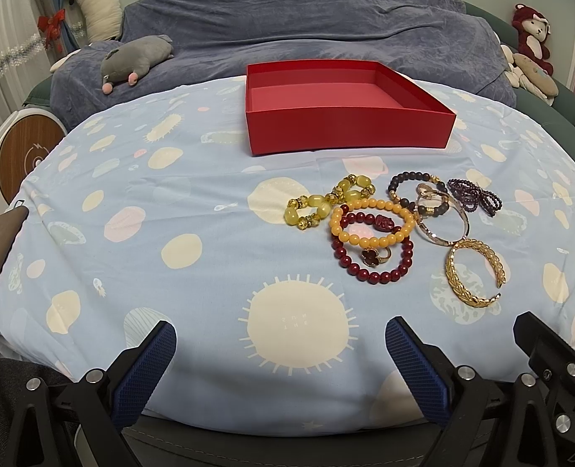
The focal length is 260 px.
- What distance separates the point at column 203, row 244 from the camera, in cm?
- 18.7 centimeters
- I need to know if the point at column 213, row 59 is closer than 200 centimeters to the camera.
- yes
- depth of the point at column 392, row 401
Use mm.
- 110 millimeters
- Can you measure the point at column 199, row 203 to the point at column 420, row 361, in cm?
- 20.1 centimeters
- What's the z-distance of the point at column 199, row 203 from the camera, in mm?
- 215 millimeters
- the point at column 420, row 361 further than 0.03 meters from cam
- yes
